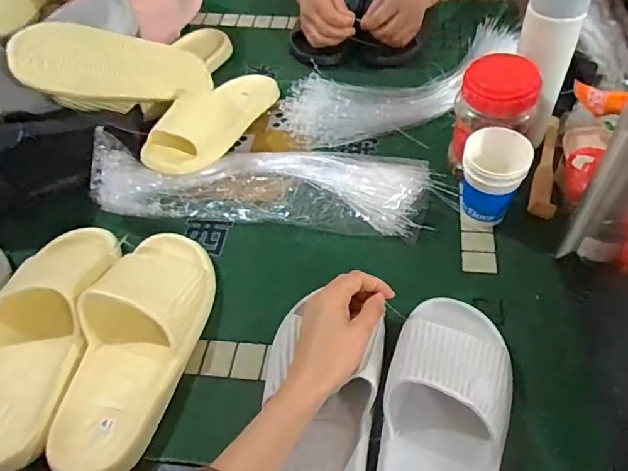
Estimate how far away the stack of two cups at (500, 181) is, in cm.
56.0
